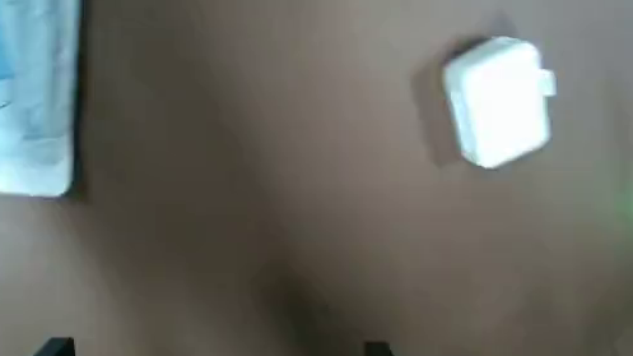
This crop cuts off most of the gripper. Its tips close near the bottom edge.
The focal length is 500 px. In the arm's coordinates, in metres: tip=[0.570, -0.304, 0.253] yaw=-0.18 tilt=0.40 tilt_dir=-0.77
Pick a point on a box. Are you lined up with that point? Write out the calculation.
Box: at (498, 103)
Where the gripper would land: (134, 149)
Error right in the picture ~ 0.318 m
Error up in the picture ~ 0.020 m
Picture right, in the arm's axes = (cos(yaw), sin(yaw)) = (cos(-0.18), sin(-0.18)) = (0.984, -0.179)
Picture up, in the arm's axes = (-sin(yaw), cos(yaw)) = (0.179, 0.984)
Move = error right * picture right + error up * picture up = 0.318 * (0.984, -0.179) + 0.020 * (0.179, 0.984) = (0.316, -0.037) m
Target = tip + move = (0.570, -0.304) + (0.316, -0.037) = (0.886, -0.341) m
Length of the move = sqrt(0.316**2 + (-0.037)**2) = 0.318 m
Lined up (within 0.02 m)? 0.318 >= 0.02, so no
